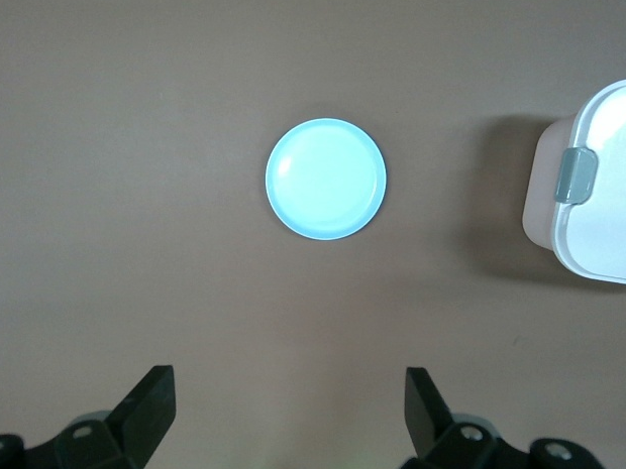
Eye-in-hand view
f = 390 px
The z-distance from the camera to the surface at (274, 253) is 64.1 cm.
The camera sees the surface at (375, 54) at a depth of 59.9 cm.
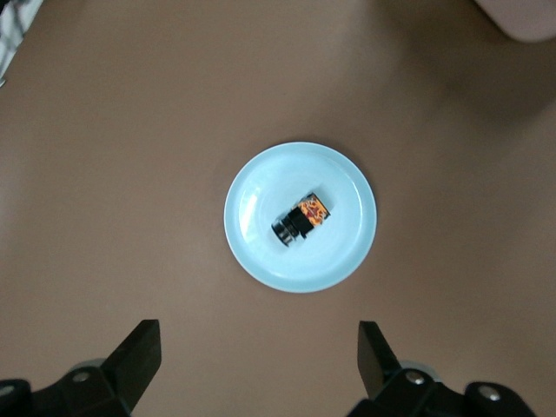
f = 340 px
The z-distance from the camera to the surface at (189, 355) is 46.5 cm.
The camera sees the surface at (437, 81) at a depth of 39.7 cm.
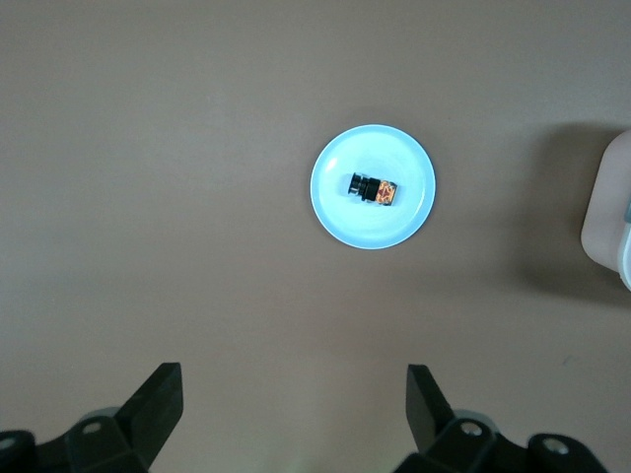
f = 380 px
The z-distance from the camera to the surface at (294, 138) is 59.4 cm.
The camera sees the surface at (63, 362) at a depth of 70.8 cm.
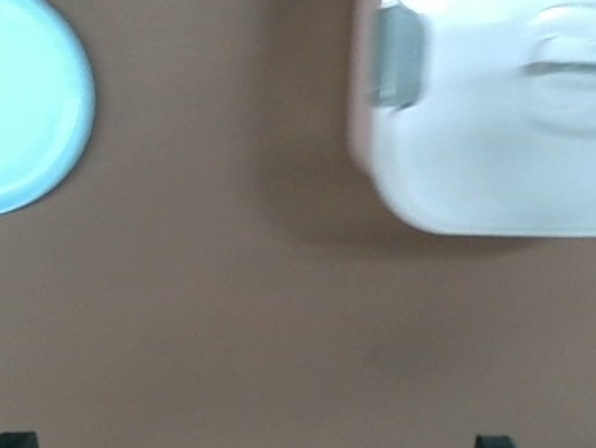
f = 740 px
The z-distance from the camera to the surface at (361, 82) is 60.3 cm.
The camera sees the surface at (384, 25) at a depth of 48.7 cm.
